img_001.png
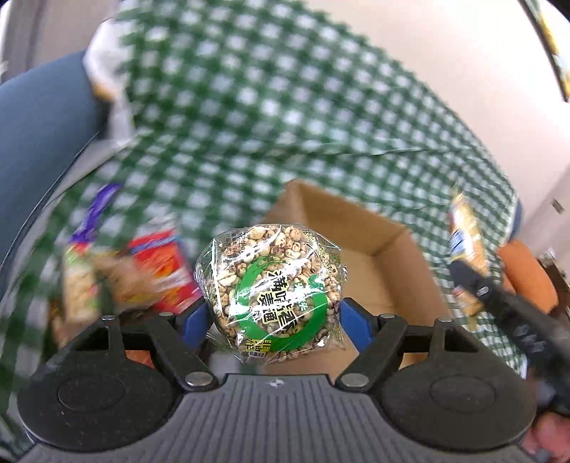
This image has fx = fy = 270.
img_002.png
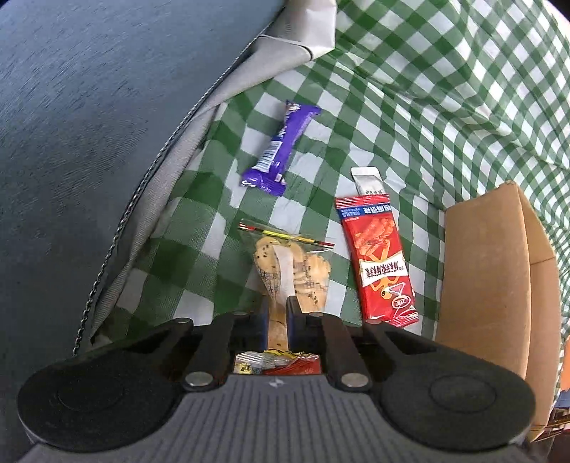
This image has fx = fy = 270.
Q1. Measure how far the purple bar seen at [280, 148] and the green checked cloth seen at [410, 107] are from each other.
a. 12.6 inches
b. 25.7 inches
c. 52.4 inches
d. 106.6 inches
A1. a

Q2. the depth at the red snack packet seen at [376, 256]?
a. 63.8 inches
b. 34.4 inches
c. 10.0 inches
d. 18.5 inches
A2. c

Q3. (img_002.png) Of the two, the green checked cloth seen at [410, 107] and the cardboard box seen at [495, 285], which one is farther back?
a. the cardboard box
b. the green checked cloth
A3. b

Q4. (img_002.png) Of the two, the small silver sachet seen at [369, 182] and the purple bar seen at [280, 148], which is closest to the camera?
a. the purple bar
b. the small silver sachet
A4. a

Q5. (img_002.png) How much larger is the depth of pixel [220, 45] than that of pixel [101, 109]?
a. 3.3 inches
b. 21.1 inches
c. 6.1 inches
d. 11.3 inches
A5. a

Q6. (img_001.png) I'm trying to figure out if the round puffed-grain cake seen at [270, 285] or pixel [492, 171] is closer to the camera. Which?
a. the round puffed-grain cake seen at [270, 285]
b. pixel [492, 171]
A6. a

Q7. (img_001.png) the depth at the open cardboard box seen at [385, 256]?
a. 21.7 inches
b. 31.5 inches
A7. a

